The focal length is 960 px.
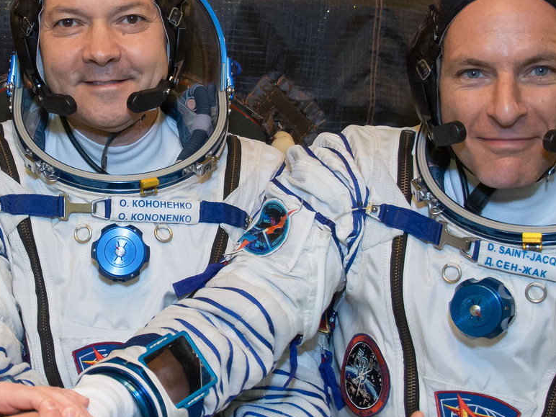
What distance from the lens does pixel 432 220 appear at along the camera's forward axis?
1.74 m

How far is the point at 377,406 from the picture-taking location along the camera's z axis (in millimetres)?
1738

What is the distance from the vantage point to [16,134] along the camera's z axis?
6.09ft

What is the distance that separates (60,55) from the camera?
183 centimetres

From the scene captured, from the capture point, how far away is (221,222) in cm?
186

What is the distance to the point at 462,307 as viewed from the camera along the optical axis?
5.46ft

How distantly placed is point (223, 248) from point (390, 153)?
1.18 feet

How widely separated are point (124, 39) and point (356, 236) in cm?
58

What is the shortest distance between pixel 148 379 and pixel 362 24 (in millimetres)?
1482

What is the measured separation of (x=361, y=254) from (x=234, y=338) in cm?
32

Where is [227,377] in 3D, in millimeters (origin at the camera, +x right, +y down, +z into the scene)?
(-84, 274, 1551)

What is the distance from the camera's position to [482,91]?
1694mm

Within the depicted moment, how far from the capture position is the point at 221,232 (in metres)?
1.86

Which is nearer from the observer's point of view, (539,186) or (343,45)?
(539,186)

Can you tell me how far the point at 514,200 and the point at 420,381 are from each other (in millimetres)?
370

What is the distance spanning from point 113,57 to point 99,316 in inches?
19.4

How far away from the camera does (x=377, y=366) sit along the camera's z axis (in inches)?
68.8

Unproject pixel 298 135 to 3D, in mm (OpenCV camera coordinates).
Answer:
(49, -196, 2640)

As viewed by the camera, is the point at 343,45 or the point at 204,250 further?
the point at 343,45

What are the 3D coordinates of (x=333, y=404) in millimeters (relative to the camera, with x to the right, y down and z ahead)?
(101, 374, 1854)
